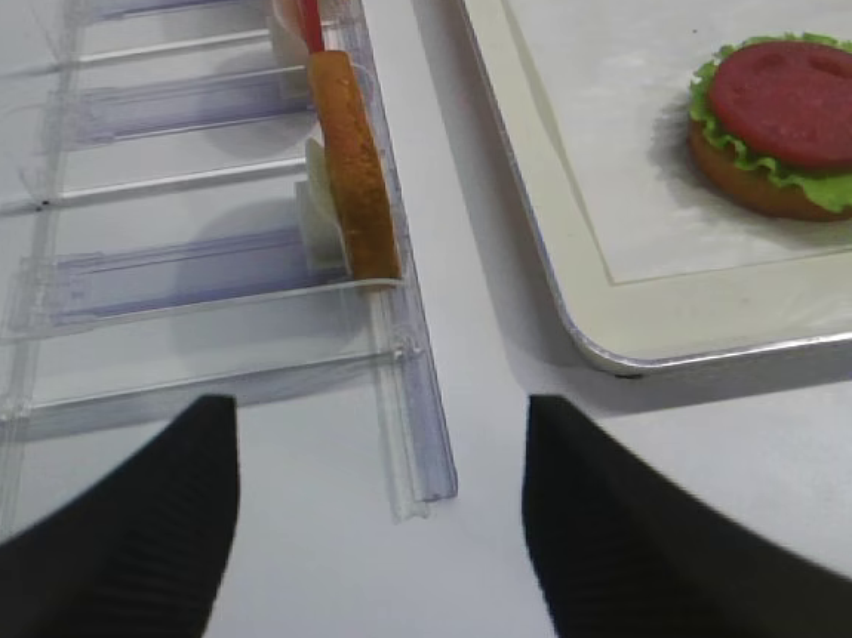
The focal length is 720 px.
How far apart are the fingertips and the lettuce? No need to be exact.
Answer: 283 millimetres
Tell me whether the jaws would still fall short of the tomato slice once pushed 570 millimetres along their axis.
Answer: no
What is the distance that the fingertips are from the tray at column 636, row 327? No need to be exact.
Answer: 217 millimetres
Is the tomato slice on the left or right of the gripper as seen in the photo?
Answer: right
To point my fingers straight at the tomato slice, up or down in my image?
Answer: up
